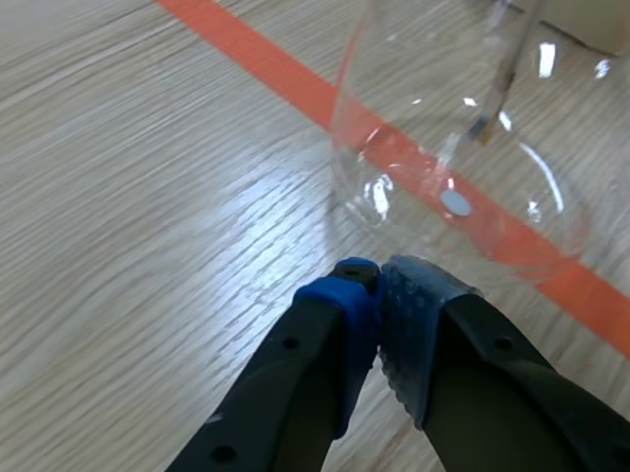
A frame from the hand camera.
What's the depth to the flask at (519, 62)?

I'd estimate 25 cm.

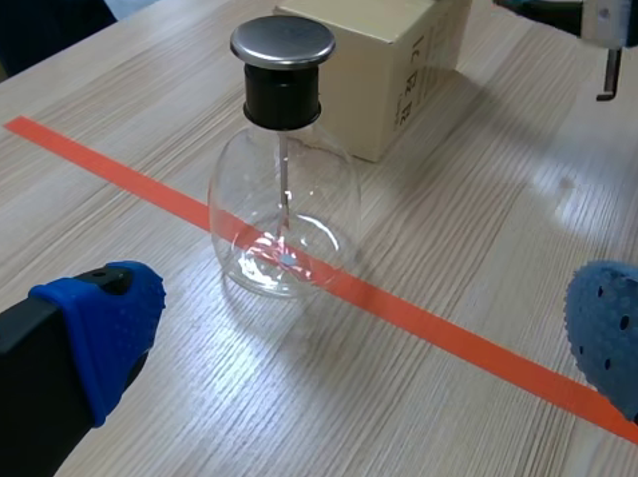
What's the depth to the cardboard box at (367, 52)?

I'd estimate 36 cm.

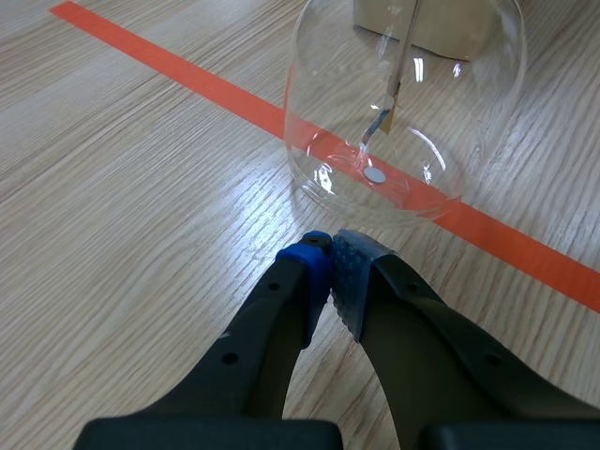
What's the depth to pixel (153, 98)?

I'd estimate 23 cm.

